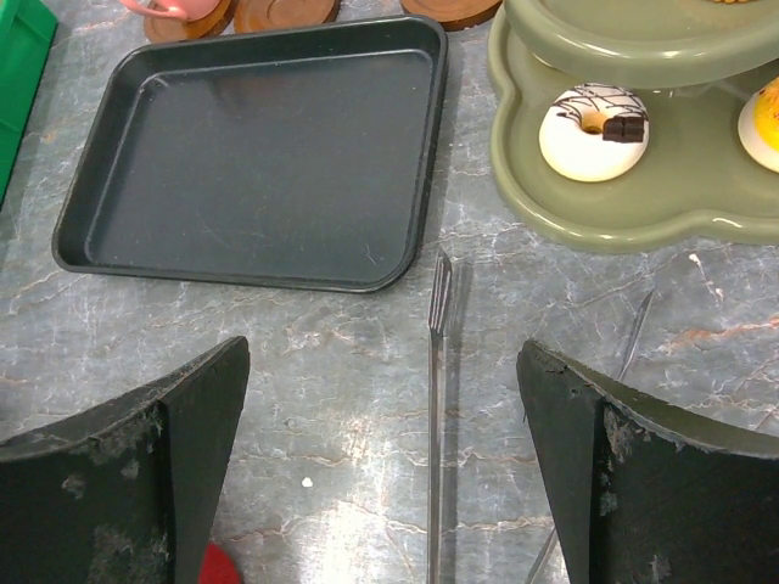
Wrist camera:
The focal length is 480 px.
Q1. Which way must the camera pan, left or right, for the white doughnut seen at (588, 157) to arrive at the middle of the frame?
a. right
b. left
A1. a

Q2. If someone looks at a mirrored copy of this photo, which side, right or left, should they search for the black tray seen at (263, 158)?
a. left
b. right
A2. b

